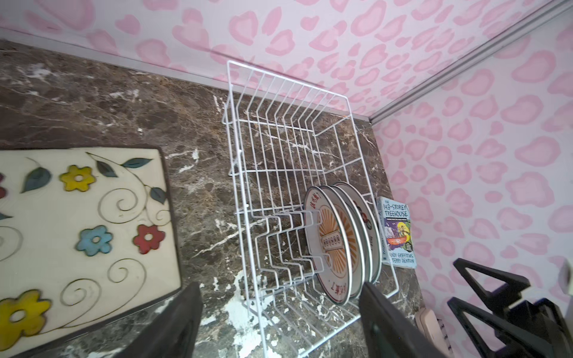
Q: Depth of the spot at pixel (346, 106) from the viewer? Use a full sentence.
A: Measured from the camera, the spot at pixel (346, 106) is 74.0 centimeters away.
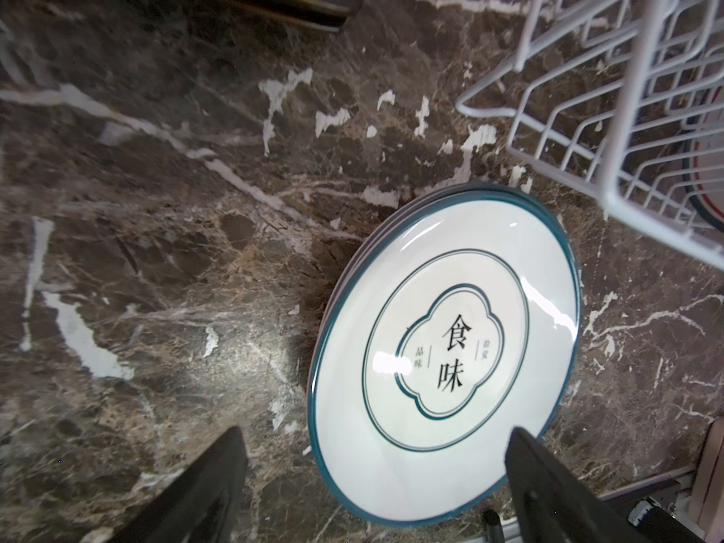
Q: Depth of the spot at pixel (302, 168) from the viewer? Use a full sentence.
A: Measured from the camera, the spot at pixel (302, 168) is 16.1 centimeters away.
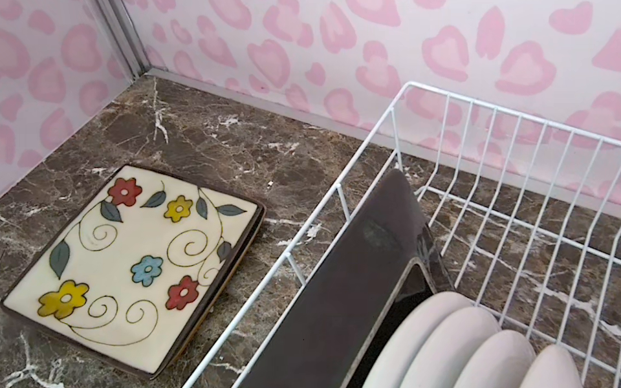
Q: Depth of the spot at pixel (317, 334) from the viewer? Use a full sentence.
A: Measured from the camera, the spot at pixel (317, 334) is 21.4 centimeters away.
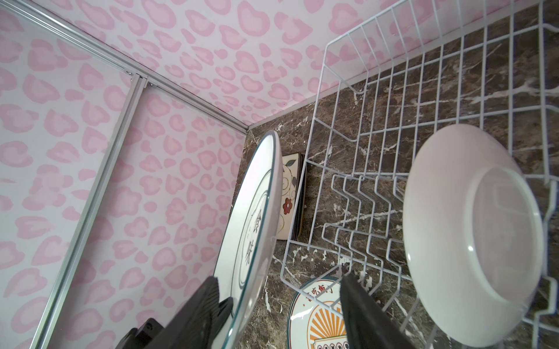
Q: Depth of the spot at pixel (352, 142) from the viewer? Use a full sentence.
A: Measured from the camera, the spot at pixel (352, 142) is 43.7 centimeters away.
